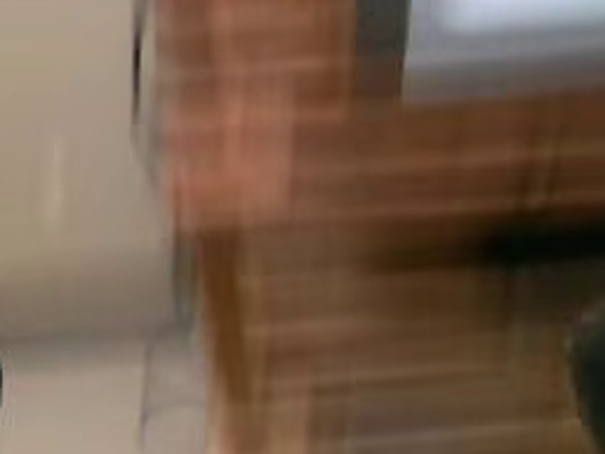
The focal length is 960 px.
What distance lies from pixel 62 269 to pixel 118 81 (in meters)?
0.224

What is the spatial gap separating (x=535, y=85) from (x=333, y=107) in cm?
8.3

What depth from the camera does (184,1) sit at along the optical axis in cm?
48.0

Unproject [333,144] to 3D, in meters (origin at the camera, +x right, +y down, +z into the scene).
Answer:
(0.011, -0.033, 0.382)

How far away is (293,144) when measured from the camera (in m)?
0.378

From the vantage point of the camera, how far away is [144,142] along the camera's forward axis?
0.869m

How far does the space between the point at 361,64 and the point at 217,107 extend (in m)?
0.066

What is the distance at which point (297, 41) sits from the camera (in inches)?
16.97

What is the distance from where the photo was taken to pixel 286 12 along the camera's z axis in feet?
1.477

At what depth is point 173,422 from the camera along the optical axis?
38.61 inches

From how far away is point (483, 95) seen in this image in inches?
15.59

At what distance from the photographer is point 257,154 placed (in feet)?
1.218

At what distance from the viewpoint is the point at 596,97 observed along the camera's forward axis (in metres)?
0.406

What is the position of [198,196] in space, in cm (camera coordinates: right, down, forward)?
(-3.9, -1.1, 34.8)

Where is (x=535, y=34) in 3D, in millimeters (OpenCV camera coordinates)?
(91, -76, 386)
